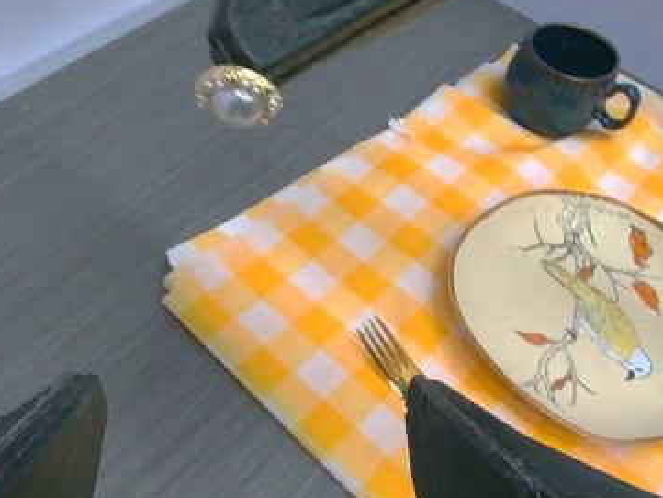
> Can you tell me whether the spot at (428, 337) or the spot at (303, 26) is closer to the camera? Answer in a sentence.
I'd say the spot at (303, 26).
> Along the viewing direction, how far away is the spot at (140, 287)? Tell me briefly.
18.7 in, roughly.
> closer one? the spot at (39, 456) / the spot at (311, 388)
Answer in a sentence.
It looks like the spot at (39, 456) is nearer.
